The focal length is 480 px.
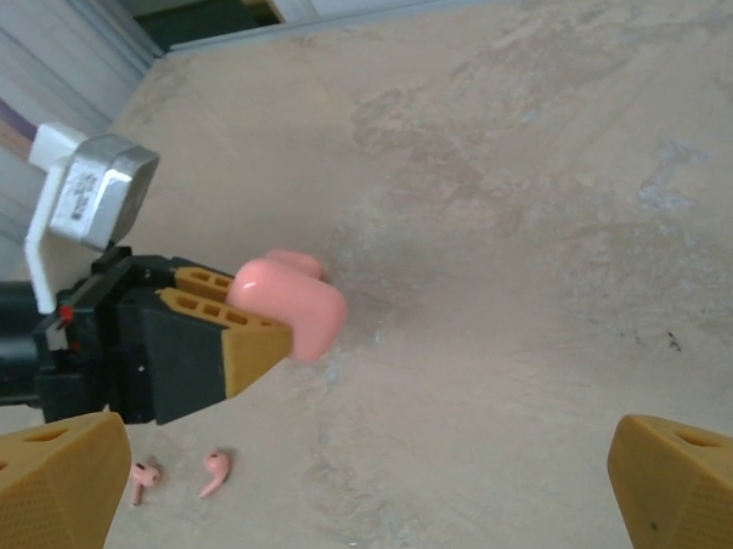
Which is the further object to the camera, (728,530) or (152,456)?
(152,456)

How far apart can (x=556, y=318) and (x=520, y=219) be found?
81 millimetres

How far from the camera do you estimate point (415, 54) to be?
48.7 cm

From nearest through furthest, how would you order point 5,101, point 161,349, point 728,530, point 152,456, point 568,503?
point 728,530 < point 161,349 < point 568,503 < point 152,456 < point 5,101

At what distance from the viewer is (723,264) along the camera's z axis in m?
0.275

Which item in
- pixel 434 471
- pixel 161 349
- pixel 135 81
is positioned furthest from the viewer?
pixel 135 81

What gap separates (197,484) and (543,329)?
27.1cm

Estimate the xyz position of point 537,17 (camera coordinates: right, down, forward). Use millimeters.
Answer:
(159, -238, 436)

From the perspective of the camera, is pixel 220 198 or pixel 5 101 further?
pixel 5 101

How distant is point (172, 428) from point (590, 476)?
30.9 cm

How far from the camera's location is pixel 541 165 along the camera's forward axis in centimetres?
35.8

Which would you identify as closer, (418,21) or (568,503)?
(568,503)

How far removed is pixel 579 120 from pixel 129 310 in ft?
1.103

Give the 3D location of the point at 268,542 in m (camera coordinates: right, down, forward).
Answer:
(-0.064, 0.174, 0.312)

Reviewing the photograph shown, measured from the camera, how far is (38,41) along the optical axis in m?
0.678

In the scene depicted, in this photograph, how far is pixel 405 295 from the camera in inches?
13.98

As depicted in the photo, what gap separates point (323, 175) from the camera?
17.98 inches

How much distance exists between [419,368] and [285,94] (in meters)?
0.383

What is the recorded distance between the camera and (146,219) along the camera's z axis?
55.4 centimetres

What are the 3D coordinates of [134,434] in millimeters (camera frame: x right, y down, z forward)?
(-196, 135, 404)

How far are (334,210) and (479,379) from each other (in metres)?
0.201

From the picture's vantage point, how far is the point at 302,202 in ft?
1.484

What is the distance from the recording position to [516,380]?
29.4 centimetres
